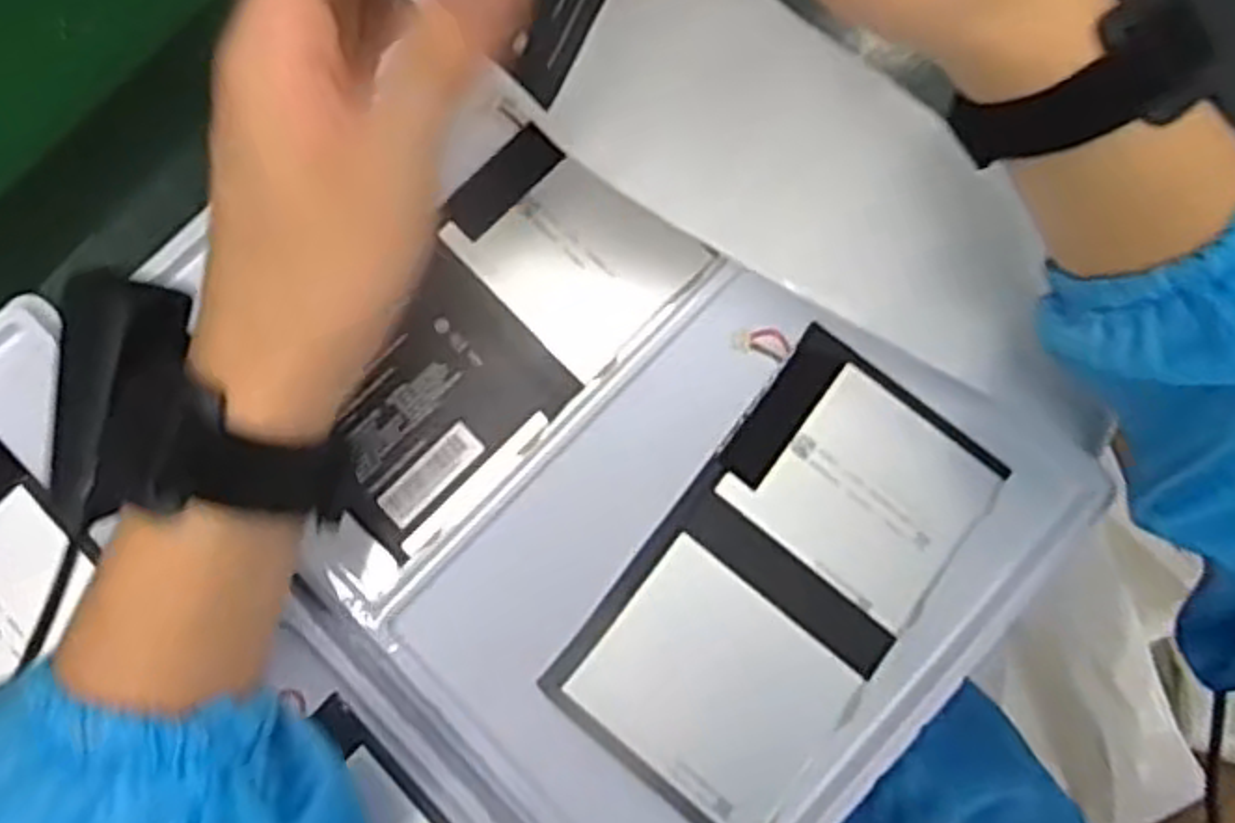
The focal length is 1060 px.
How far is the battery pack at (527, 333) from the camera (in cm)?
41.2
